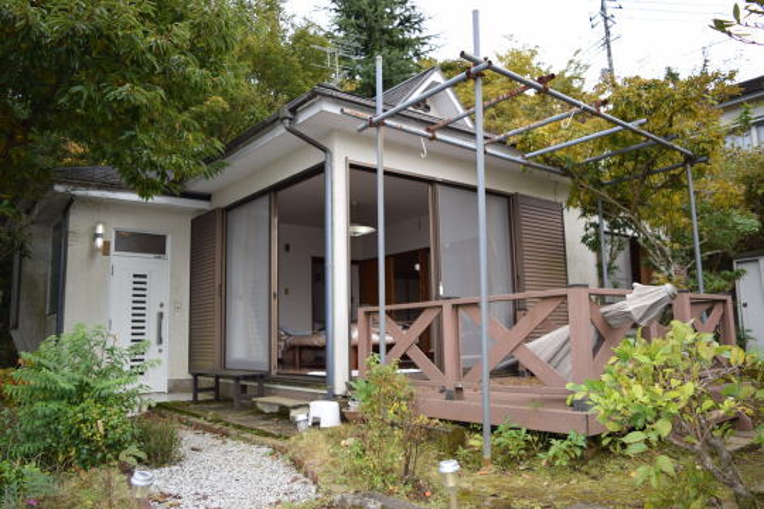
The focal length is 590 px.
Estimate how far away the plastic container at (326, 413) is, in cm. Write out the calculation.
Opposite edges: (308, 413), (340, 414)
Actual span ≈ 30.2 cm
Apparent span = sqrt((340 - 308)^2 + (414 - 413)^2) = 32 px
Depth = focal length * actual span / apparent span = 590 * 30.2 / 32 = 556.8 cm
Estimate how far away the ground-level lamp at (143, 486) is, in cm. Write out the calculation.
Opposite edges: (141, 469), (141, 498)
Actual span ≈ 11.6 cm
Apparent span = 498 - 469 = 29 px
Depth = focal length * actual span / apparent span = 590 * 11.6 / 29 = 236.0 cm
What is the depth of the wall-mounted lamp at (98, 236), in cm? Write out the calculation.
Opposite edges: (100, 223), (98, 250)
Actual span ≈ 36.5 cm
Apparent span = sqrt((100 - 98)^2 + (250 - 223)^2) = 27 px
Depth = focal length * actual span / apparent span = 590 * 36.5 / 27 = 797.6 cm
